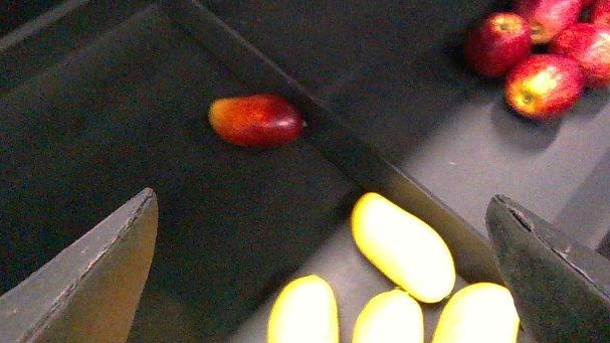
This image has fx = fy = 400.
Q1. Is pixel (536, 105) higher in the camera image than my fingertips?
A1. yes

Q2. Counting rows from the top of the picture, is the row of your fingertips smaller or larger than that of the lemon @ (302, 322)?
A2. smaller

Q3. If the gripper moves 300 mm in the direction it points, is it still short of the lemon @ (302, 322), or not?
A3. no

